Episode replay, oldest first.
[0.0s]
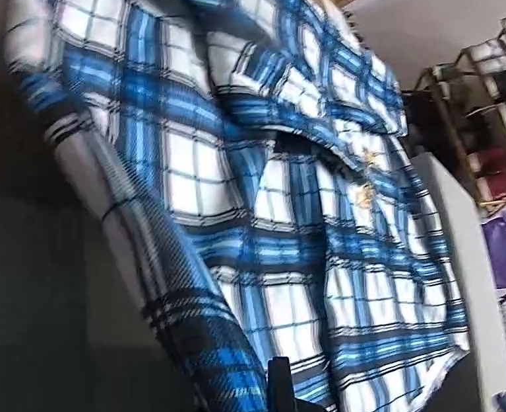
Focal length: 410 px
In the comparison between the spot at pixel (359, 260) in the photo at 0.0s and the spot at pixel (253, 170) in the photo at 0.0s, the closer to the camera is the spot at pixel (253, 170) in the photo at 0.0s.
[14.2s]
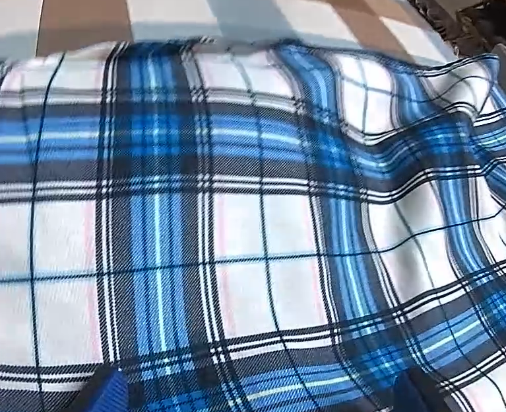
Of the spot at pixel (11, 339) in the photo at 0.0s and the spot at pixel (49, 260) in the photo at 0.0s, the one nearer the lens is the spot at pixel (11, 339) in the photo at 0.0s.
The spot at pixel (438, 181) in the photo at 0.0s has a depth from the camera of 59 cm.
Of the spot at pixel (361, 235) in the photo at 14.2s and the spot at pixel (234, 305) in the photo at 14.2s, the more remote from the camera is the spot at pixel (361, 235) in the photo at 14.2s.
